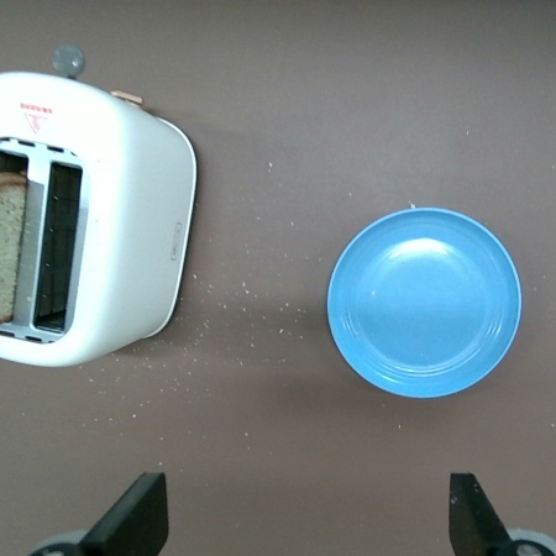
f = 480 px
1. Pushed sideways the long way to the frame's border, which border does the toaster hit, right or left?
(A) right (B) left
A
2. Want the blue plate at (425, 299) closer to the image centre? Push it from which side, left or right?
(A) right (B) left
A
